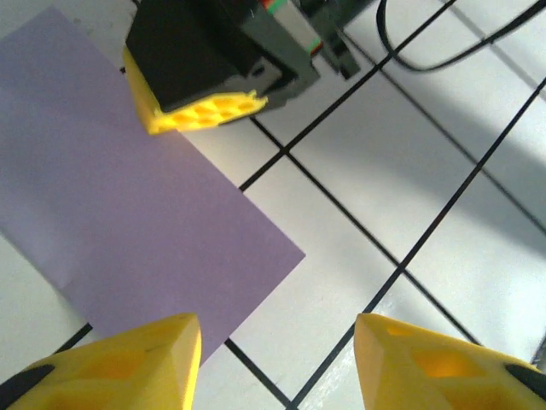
Determine the distance from the sheet seen at (x=129, y=206) to the spot at pixel (x=451, y=98). Give it in cm.

It's about 23.5 cm.

Distance, the spot at pixel (x=461, y=84) to the spot at pixel (x=348, y=266)? Give it in cm.

17.2 cm or so.

The spot at pixel (x=271, y=88) is how far from the spot at pixel (x=528, y=221)? Give it in cm.

It's about 21.1 cm.

Can you tell how far the spot at pixel (x=528, y=221) is from the camera? Give it in cm.

Looks like 23.5 cm.

What is the distance between the camera and the spot at pixel (x=461, y=84)? Give it in cm.

Approximately 25.5 cm.

Work out how far the sheet seen at (x=129, y=206) is from the camera's viewpoint. Give it in cm.

Estimated at 18.0 cm.

Need depth of the spot at pixel (x=284, y=53) from the camera. Give it in cm.

I'd estimate 11.7 cm.

